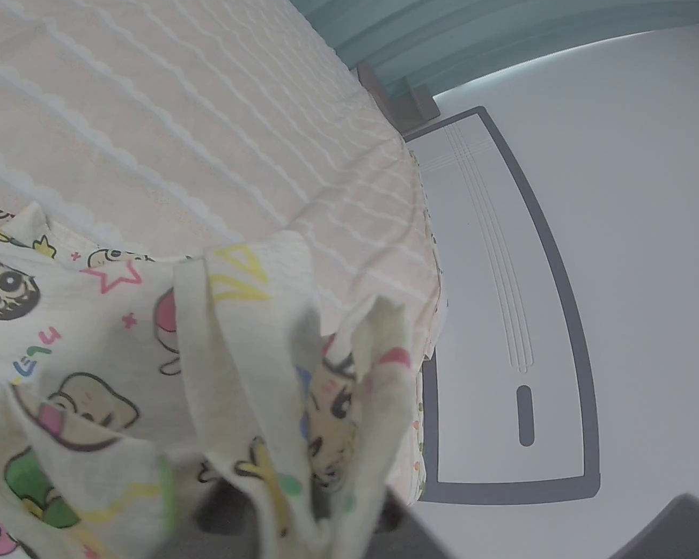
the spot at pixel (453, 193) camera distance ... 1.042m
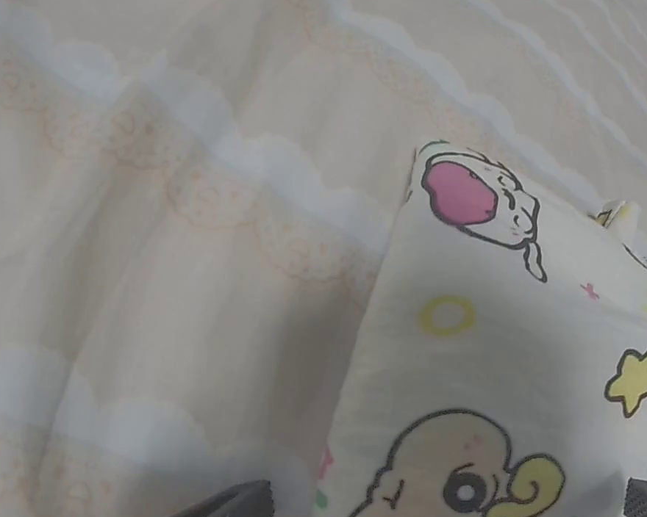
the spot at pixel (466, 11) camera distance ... 0.166m
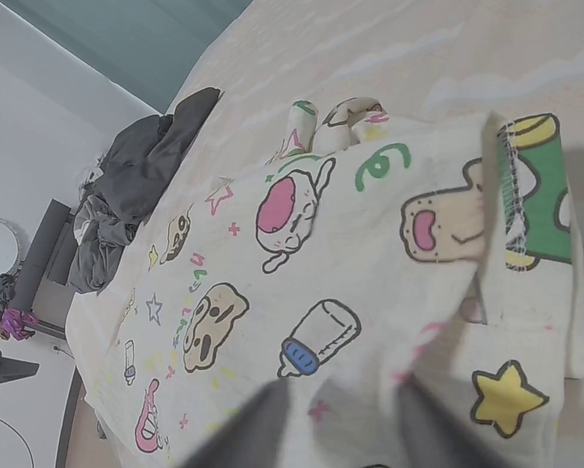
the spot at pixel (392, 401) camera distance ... 0.076m
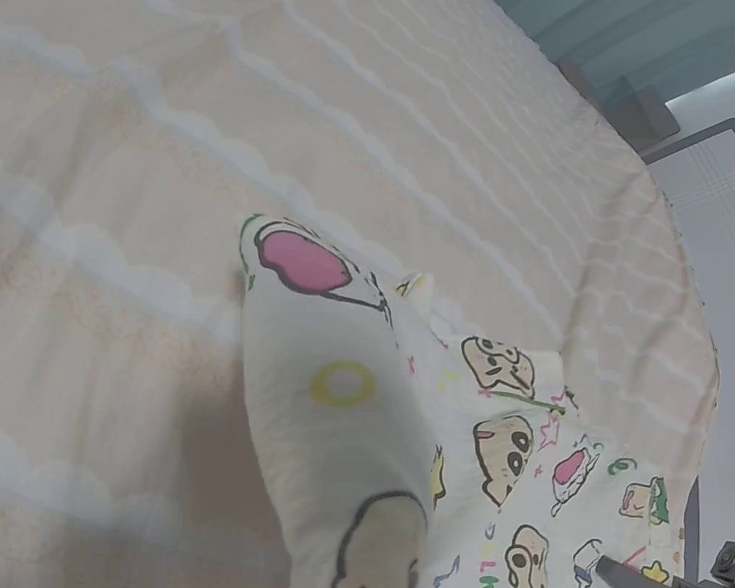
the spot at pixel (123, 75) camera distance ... 0.153m
